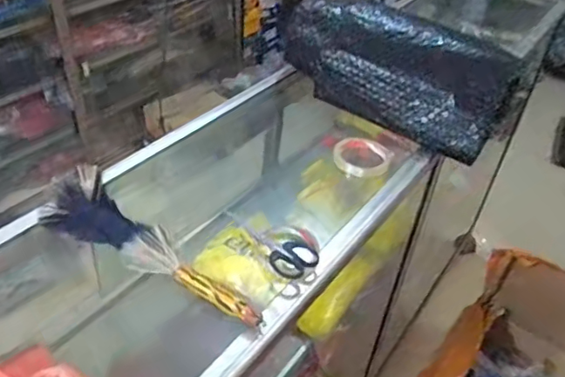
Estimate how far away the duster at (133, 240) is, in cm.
68.2
